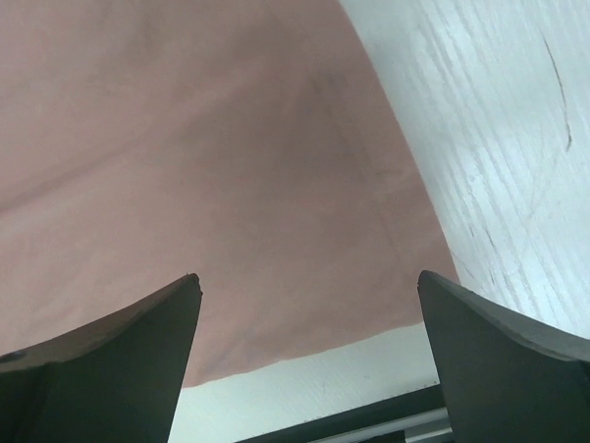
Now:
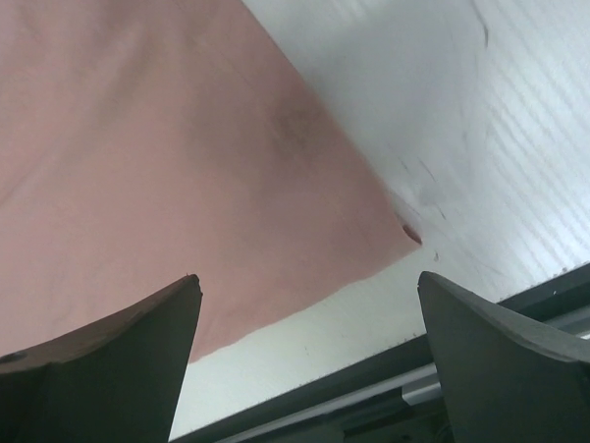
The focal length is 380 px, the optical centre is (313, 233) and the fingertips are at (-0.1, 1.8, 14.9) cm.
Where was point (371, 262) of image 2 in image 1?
[415, 312]
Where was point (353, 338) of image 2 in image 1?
[375, 380]
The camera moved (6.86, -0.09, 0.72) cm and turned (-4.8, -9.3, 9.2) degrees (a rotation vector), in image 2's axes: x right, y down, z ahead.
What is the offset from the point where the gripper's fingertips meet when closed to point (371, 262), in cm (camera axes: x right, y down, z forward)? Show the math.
Same point in image 1: (415, 312)
Lens distortion: small
With the camera's turn undone = (415, 312) rotated by (4.8, 9.3, -9.2) degrees = (492, 260)
Parallax in x = 492 - 371 = 121 px
Pixels from centre = 492 - 313 = 179 px
Depth = (focal length * move right - pixels from centre * move ahead) / parallax = (380 * 6.86 - 179 * 0.72) / 121 = (2606.8 - 128.88) / 121 = 2477.92 / 121 = 20.5 cm
Right of the camera = (x - centre x) * depth / focal length = (371 - 313) * 20.5 / 380 = 3.1 cm
Down from the camera = (y - centre y) * depth / focal length = (262 - 233) * 20.5 / 380 = 1.6 cm
Offset = (right, down, depth) - fingertips = (3.1, 1.6, 20.5) - (-0.1, 1.8, 14.9) = (3.2, -0.2, 5.6) cm
Between the fingers? no
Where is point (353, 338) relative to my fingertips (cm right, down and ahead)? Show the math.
Same point in image 1: (375, 380)
Lens distortion: small
With the camera's turn undone = (375, 380) rotated by (4.8, 9.3, -9.2) degrees = (459, 333)
Parallax in x = 459 - 353 = 106 px
Pixels from centre = 459 - 313 = 146 px
Depth = (focal length * move right - pixels from centre * move ahead) / parallax = (380 * 6.86 - 146 * 0.72) / 106 = (2606.8 - 105.12) / 106 = 2501.68 / 106 = 23.6 cm
Right of the camera = (x - centre x) * depth / focal length = (353 - 313) * 23.6 / 380 = 2.5 cm
Down from the camera = (y - centre y) * depth / focal length = (338 - 233) * 23.6 / 380 = 6.5 cm
Offset = (right, down, depth) - fingertips = (2.5, 6.5, 23.6) - (-0.1, 1.8, 14.9) = (2.6, 4.7, 8.7) cm
Between the fingers? no
